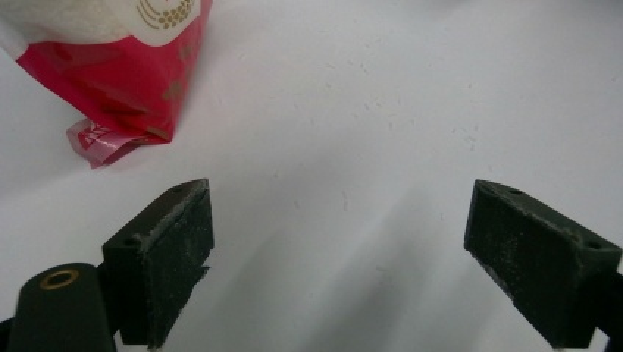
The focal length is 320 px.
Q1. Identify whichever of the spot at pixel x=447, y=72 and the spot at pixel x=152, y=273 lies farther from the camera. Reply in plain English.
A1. The more distant is the spot at pixel x=447, y=72.

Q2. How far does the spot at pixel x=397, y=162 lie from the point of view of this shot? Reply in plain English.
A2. I'd say 15.3 cm.

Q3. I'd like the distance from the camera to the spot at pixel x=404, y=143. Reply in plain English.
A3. The camera is 16.0 cm from the spot at pixel x=404, y=143.

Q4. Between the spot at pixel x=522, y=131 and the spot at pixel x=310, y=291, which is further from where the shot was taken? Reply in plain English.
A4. Looks like the spot at pixel x=522, y=131.

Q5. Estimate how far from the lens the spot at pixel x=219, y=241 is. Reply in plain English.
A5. Roughly 12.5 cm from the viewpoint.

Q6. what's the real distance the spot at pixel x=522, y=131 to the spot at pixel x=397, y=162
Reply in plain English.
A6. Roughly 7.9 cm in a straight line.

